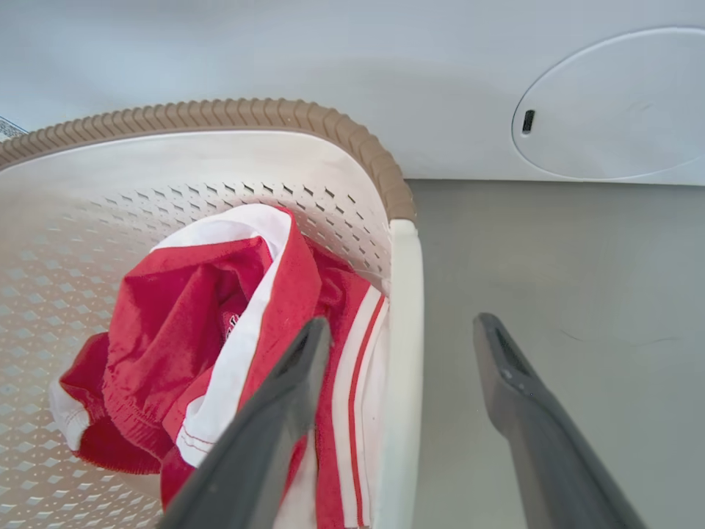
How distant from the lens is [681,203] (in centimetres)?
22.1

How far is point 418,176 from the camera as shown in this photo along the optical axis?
0.301m

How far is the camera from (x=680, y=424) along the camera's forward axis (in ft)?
0.592

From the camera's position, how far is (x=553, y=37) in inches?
7.04

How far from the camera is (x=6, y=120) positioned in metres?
0.275

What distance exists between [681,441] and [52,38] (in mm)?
409

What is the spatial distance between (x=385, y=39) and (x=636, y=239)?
203mm

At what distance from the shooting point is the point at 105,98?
0.816 ft

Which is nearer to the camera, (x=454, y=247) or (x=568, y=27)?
(x=568, y=27)

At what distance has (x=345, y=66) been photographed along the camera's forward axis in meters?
0.211

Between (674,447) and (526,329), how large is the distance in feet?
0.348

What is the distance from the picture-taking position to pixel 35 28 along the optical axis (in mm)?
201

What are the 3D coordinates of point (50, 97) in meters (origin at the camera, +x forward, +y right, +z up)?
(0.251, -0.189, 0.105)

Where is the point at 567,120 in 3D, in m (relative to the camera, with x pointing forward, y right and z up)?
(0.228, 0.140, 0.095)

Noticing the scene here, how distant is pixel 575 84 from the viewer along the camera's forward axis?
20.4 centimetres

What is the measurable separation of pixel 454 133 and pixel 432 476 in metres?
0.232

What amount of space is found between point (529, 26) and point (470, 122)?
69mm

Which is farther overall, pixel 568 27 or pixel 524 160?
pixel 524 160

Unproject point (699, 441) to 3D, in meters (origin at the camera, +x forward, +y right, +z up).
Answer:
(0.173, 0.198, -0.101)

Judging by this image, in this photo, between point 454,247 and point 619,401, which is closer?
point 619,401

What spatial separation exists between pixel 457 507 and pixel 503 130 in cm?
25.1
